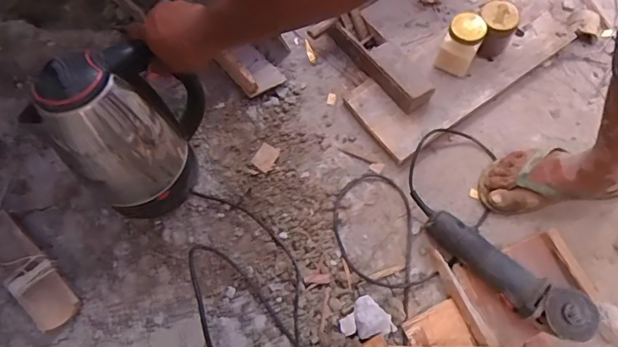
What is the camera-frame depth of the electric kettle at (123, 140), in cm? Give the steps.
Edge pixels: (38, 77), (196, 177)
Actual span parallel to the image plane: about 25.3 cm
Span in pixels = sqrt((196 - 38)^2 + (177 - 77)^2) = 187 px
Focal length: about 470 px
Depth = focal length * actual span / span in pixels = 470 * 25.3 / 187 = 63.6 cm
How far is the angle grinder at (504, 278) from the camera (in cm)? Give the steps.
Edge pixels: (425, 227), (596, 330)
Actual span parallel to the image plane: about 31.6 cm
Span in pixels = sqrt((596 - 425)^2 + (330 - 227)^2) = 200 px
Depth = focal length * actual span / span in pixels = 470 * 31.6 / 200 = 74.3 cm
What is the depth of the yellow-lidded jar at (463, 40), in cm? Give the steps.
Edge pixels: (475, 13), (447, 72)
Actual span parallel to the image plane: about 12.2 cm
Span in pixels = sqrt((475 - 447)^2 + (72 - 13)^2) = 65 px
Depth = focal length * actual span / span in pixels = 470 * 12.2 / 65 = 88.2 cm
